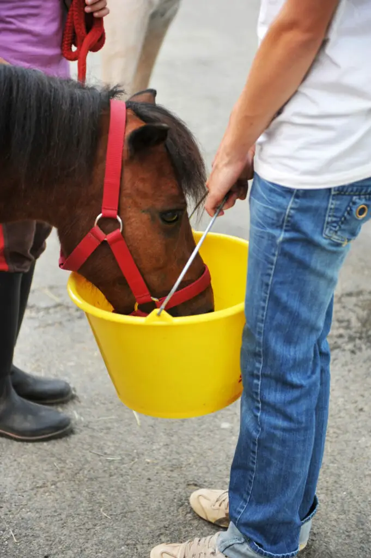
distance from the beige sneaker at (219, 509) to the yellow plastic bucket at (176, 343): 1.6 ft.
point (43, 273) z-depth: 11.0 ft.
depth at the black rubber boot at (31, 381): 8.3 ft.
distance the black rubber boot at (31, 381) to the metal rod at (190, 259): 3.0 ft.
